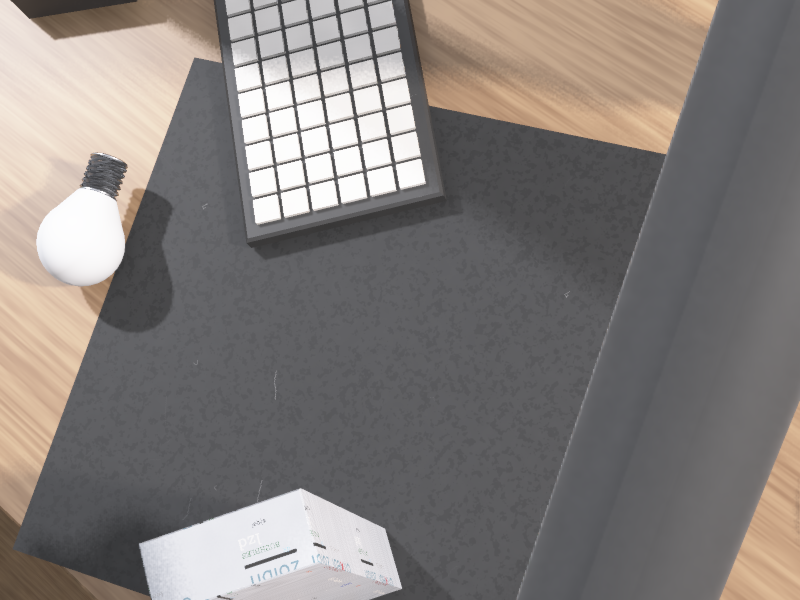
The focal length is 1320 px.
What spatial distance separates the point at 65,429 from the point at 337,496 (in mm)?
188

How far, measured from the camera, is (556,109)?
2.726ft

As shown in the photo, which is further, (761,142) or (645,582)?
(645,582)

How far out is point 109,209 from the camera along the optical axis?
2.764 feet

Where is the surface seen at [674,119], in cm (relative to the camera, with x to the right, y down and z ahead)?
(16.9, -11.1, 81.2)

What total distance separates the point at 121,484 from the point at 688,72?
1.431 ft

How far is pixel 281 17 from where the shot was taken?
0.88 metres

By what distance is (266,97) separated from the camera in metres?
0.86

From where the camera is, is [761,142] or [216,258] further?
[216,258]

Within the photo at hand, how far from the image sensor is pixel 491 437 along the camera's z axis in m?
0.78

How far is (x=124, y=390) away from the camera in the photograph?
844 mm

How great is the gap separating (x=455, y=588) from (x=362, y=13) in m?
0.37

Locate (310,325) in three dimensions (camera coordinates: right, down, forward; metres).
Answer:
(-0.056, 0.016, 0.828)

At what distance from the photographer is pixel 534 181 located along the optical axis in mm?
821

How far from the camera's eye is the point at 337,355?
0.82 m

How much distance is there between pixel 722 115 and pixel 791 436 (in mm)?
462

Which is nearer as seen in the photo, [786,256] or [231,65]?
[786,256]
